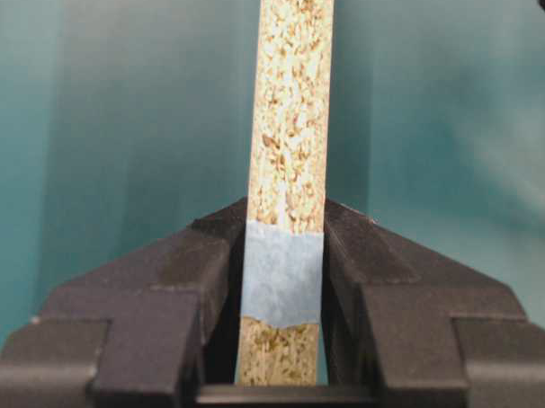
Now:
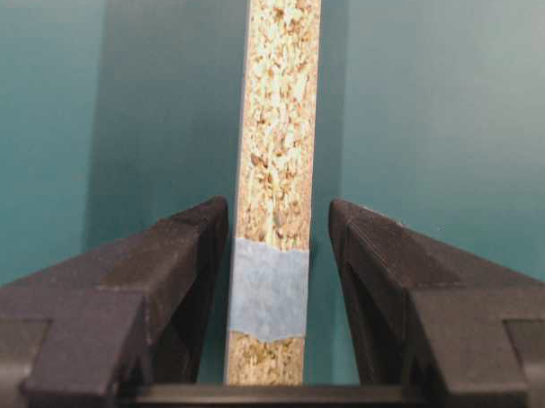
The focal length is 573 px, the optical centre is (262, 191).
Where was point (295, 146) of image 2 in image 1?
moved
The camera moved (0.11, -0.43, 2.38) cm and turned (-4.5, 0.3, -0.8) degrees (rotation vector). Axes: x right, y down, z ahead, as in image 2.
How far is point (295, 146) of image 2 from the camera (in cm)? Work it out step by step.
In image 1: it moved, so can't triangulate
Depth by eye ≈ 8.9 cm
